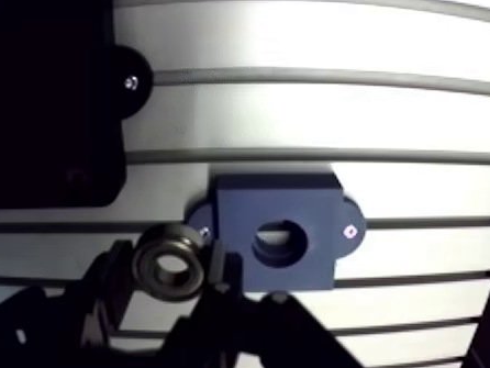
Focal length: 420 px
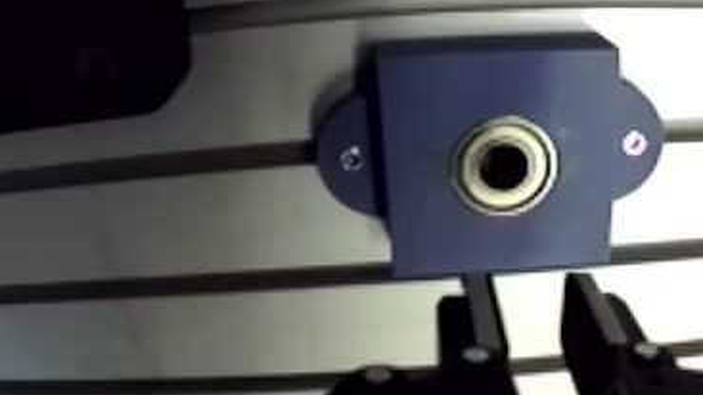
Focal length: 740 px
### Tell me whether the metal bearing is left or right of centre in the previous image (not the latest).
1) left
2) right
1)

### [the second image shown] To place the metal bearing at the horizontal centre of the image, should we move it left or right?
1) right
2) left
2)

